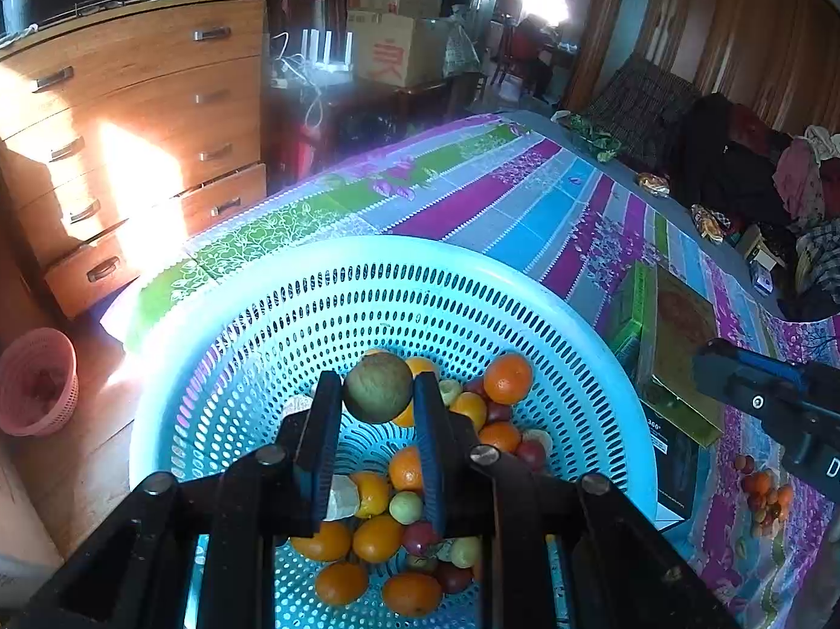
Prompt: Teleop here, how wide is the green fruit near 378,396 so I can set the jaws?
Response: approximately 2.5 cm

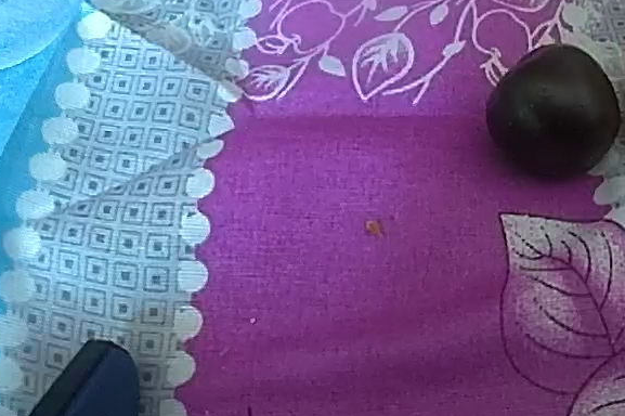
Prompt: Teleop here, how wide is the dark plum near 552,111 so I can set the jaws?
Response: approximately 2.5 cm

